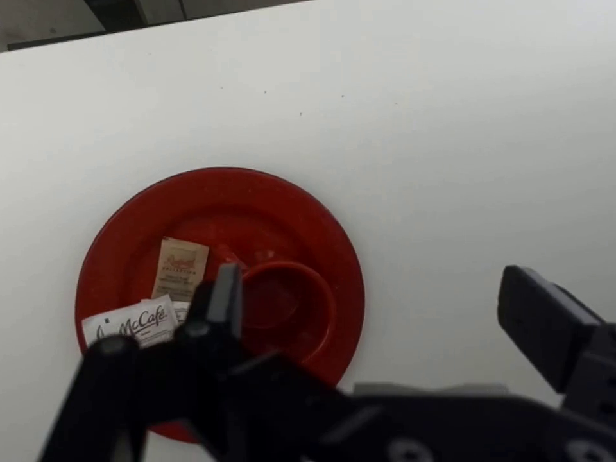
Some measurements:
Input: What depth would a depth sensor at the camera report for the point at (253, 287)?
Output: 0.439m
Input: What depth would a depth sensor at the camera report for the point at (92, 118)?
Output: 0.396m
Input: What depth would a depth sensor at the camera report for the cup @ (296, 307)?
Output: 0.452m
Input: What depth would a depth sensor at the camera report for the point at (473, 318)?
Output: 0.498m
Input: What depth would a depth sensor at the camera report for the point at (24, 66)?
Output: 0.380m
